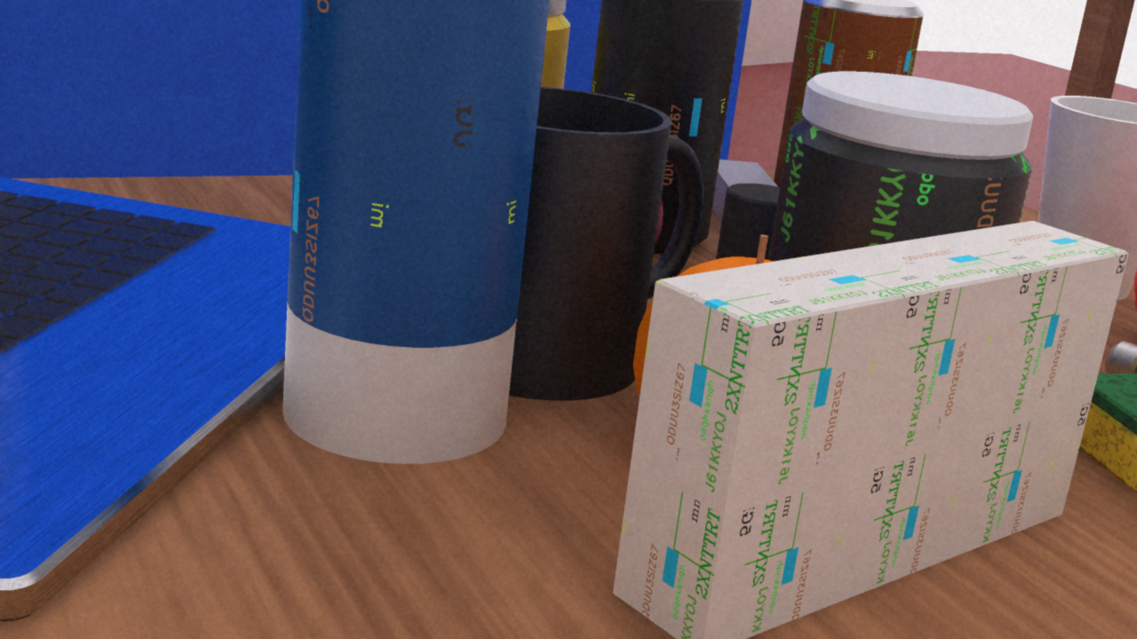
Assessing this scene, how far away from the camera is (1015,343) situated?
0.41 m

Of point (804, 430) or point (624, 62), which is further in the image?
point (624, 62)

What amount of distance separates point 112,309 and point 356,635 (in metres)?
0.21

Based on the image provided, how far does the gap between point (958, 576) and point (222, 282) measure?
300mm

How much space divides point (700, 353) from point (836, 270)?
56 mm

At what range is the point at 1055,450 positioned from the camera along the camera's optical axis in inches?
17.60

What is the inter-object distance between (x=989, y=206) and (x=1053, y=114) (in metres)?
0.24

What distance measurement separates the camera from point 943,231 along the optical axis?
0.49m

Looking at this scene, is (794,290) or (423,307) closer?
(794,290)

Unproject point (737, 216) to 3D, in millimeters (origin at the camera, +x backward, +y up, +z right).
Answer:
(-644, 47, 77)

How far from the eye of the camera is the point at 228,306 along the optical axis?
530mm

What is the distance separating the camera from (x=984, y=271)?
0.40 m

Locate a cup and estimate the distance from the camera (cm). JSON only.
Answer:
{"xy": [1093, 174], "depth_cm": 68.2}

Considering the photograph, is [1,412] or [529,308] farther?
[529,308]

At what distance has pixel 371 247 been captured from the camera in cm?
42.4

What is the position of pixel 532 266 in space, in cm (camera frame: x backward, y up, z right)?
(-49.3, 1.9, -1.3)

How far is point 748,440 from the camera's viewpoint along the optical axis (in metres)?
0.34

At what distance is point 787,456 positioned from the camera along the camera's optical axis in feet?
1.17
